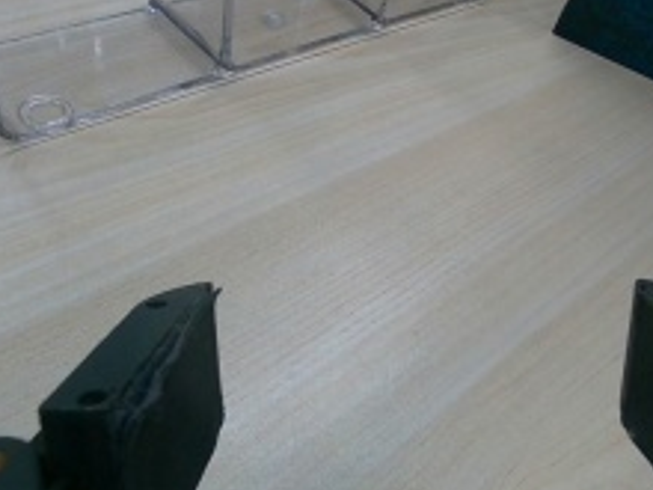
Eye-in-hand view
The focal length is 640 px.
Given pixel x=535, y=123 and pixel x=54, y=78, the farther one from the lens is pixel x=535, y=123.
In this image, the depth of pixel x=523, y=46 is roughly three hundred twenty-one millimetres.
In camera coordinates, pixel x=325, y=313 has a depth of one hundred eighty-nine millimetres.
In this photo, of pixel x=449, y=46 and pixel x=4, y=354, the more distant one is pixel x=449, y=46.
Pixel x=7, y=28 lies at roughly two hundred forty-three millimetres from the camera.
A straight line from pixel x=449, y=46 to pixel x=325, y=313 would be one hundred seventy-three millimetres long.
